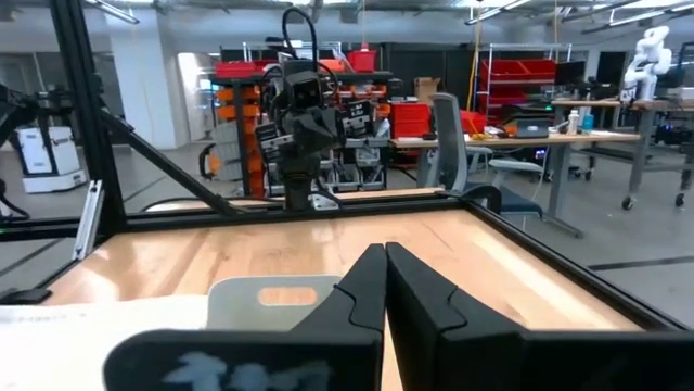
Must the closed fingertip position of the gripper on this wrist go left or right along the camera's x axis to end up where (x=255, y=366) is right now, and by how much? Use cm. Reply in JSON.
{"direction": "left", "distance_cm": 2.0}

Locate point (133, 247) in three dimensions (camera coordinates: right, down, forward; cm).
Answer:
(-36.9, 8.9, 59.0)

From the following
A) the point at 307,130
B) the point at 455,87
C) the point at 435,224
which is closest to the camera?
the point at 307,130

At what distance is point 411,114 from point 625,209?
235.7 centimetres

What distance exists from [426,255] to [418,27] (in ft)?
15.664

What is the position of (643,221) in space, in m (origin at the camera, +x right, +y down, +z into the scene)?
(2.469, 0.216, 2.854)

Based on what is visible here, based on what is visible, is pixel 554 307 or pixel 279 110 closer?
pixel 554 307

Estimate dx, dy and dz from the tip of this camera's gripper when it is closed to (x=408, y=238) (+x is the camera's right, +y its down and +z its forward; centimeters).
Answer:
(9.7, 5.9, 51.0)

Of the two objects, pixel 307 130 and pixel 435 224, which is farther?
pixel 435 224

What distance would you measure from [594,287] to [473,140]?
195.9 centimetres

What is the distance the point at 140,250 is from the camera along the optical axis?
1.889 ft

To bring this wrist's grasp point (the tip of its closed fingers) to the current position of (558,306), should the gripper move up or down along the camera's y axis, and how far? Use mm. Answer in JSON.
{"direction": "down", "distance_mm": 120}

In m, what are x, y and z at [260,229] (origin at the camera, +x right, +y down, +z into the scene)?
(-0.168, 0.066, 0.662)

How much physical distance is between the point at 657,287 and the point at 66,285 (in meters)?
2.651

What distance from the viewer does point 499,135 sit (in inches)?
94.00

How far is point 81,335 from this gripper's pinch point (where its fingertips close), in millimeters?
415

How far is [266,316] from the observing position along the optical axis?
35.1 centimetres

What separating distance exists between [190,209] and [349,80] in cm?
161.5

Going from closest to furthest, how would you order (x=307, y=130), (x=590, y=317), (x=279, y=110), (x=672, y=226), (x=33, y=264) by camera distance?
1. (x=590, y=317)
2. (x=307, y=130)
3. (x=279, y=110)
4. (x=33, y=264)
5. (x=672, y=226)

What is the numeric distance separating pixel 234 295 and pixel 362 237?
32.4cm

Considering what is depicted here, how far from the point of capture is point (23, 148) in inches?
125.82

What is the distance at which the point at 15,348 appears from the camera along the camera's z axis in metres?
0.342

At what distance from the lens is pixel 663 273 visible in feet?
6.840

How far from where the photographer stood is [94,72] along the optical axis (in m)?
0.585

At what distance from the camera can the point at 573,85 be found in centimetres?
360.4

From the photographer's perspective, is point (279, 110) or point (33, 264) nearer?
point (279, 110)

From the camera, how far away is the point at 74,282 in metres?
0.474
